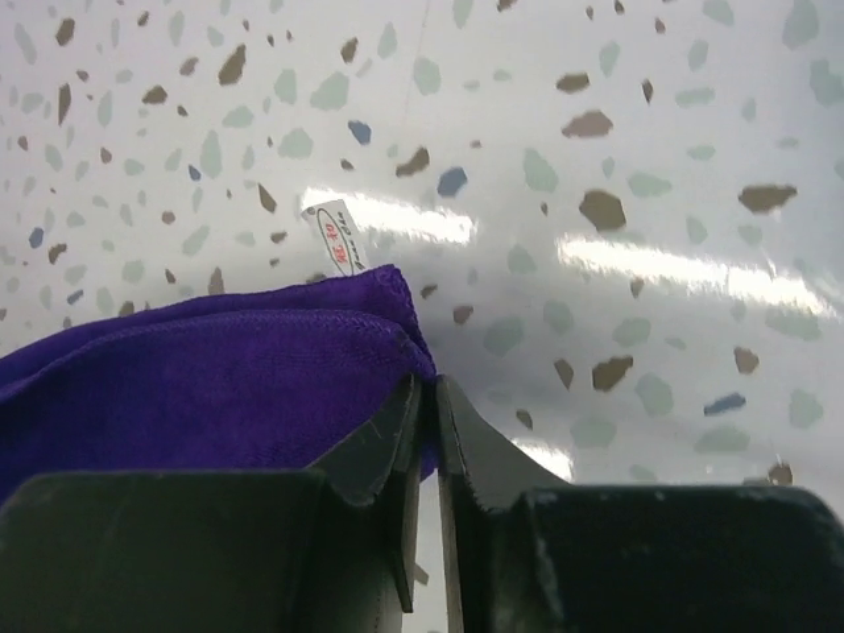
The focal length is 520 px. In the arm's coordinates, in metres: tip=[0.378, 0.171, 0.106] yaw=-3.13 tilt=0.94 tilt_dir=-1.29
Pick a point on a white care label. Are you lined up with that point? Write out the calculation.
White care label: pixel (330, 218)
Going straight down, the gripper lands at: (502, 366)
Error right in the picture ≈ -0.090 m
Error up in the picture ≈ 0.075 m
Picture right, in the arm's axes = (cos(yaw), sin(yaw)) = (cos(-3.13), sin(-3.13)) = (-1.000, -0.012)
Picture up, in the arm's axes = (-sin(yaw), cos(yaw)) = (0.012, -1.000)
Move = error right × picture right + error up × picture up = -0.090 × (-1.000, -0.012) + 0.075 × (0.012, -1.000) = (0.091, -0.074) m
Target = tip + move = (0.378, 0.171) + (0.091, -0.074) = (0.469, 0.097) m
Distance to move = √(0.091² + (-0.074)²) = 0.117 m
Lined up (within 0.02 m)? 0.117 ≥ 0.02, so no
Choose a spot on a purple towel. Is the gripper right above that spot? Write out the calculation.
Purple towel: pixel (227, 381)
Going straight down, the gripper lands at: (502, 366)
Error right in the picture ≈ -0.094 m
Error up in the picture ≈ -0.004 m
Picture right, in the arm's axes = (cos(yaw), sin(yaw)) = (cos(-3.13), sin(-3.13)) = (-1.000, -0.012)
Picture up, in the arm's axes = (-sin(yaw), cos(yaw)) = (0.012, -1.000)
Move = error right × picture right + error up × picture up = -0.094 × (-1.000, -0.012) + (-0.004) × (0.012, -1.000) = (0.094, 0.005) m
Target = tip + move = (0.378, 0.171) + (0.094, 0.005) = (0.472, 0.176) m
Distance to move = √(0.094² + 0.005²) = 0.094 m
Lined up (within 0.02 m)? 0.094 ≥ 0.02, so no
